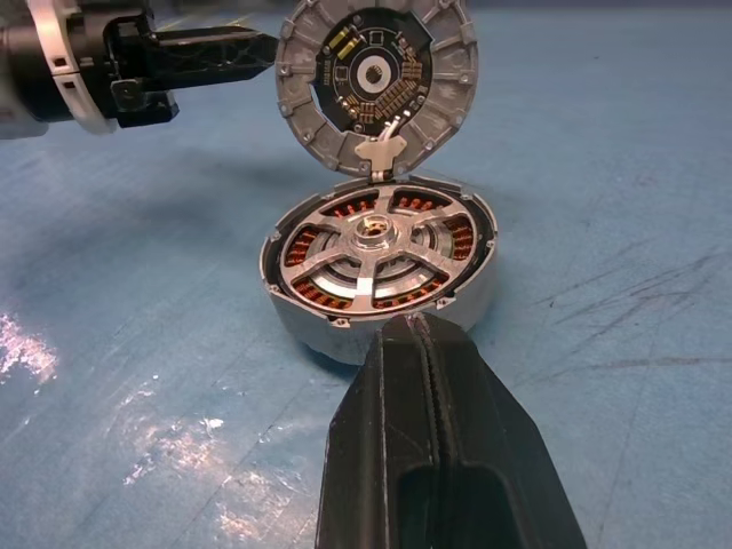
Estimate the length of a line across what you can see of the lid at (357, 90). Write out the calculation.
Actual size ≈ 9.2 cm
Edge pixels: (278, 90), (475, 90)
Size in the image = 475 − 278 = 197 px
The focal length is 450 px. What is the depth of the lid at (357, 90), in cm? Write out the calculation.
Depth = focal length × actual size / size in the image = 450 × 9.2 / 197 = 21.0 cm
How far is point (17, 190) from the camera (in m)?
0.38
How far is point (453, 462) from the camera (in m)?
0.06
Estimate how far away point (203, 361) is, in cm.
19.7
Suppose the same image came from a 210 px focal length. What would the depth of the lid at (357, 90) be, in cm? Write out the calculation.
Depth = focal length × actual size / size in the image = 210 × 9.2 / 197 = 9.8 cm
